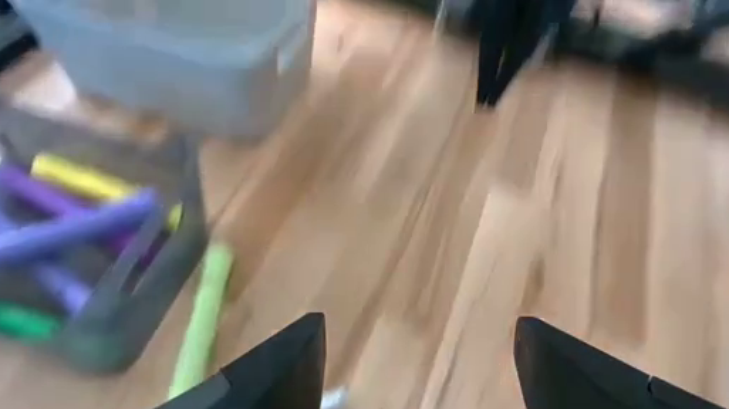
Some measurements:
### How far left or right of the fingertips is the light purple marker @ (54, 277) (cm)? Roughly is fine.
Left 21 cm

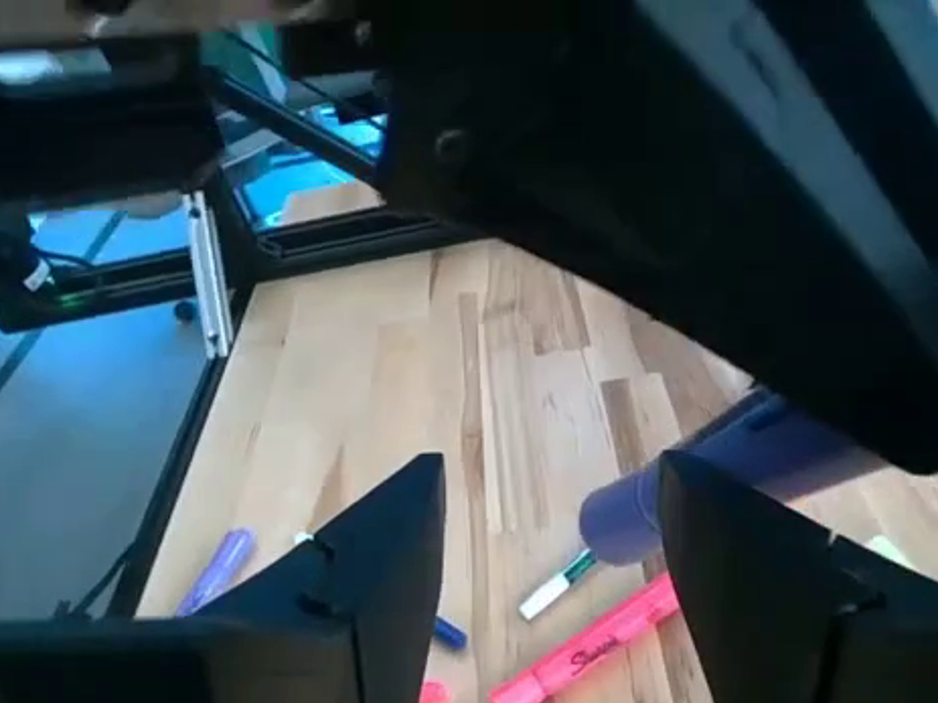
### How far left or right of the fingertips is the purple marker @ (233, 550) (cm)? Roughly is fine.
Left 18 cm

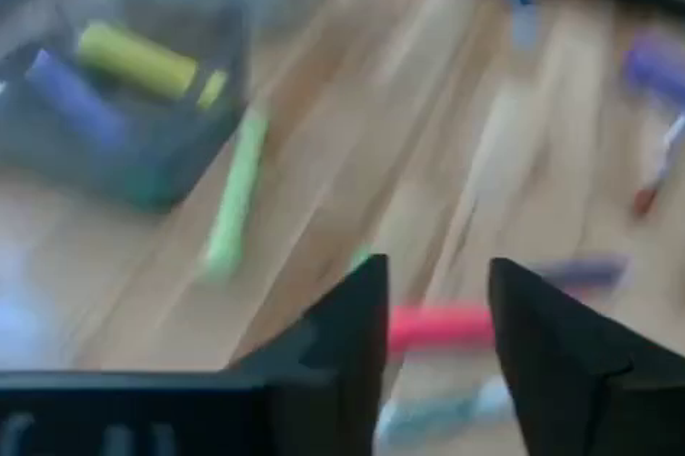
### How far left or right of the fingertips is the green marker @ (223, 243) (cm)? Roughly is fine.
Left 12 cm

